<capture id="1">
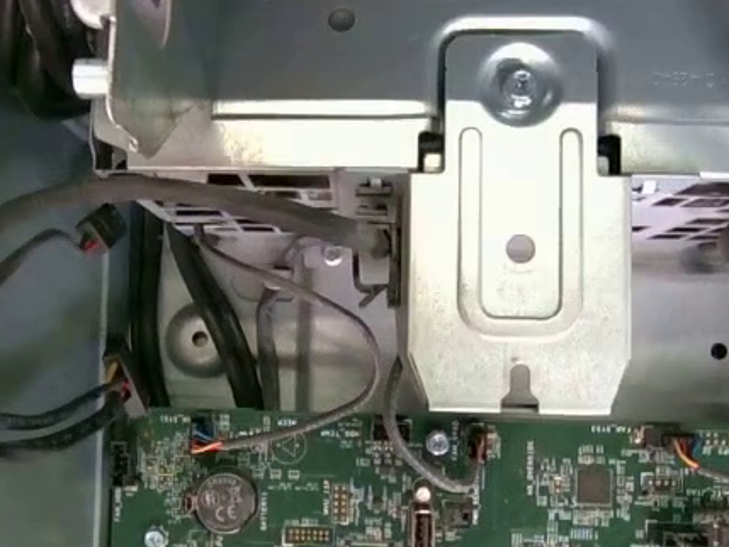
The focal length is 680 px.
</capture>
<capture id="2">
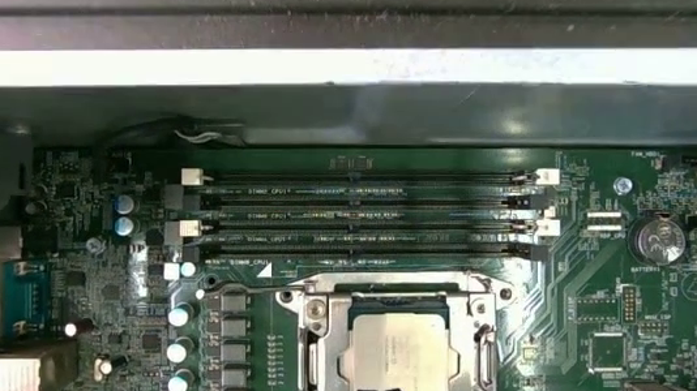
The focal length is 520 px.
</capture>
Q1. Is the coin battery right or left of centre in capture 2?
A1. right

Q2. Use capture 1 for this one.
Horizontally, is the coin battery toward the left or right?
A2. left

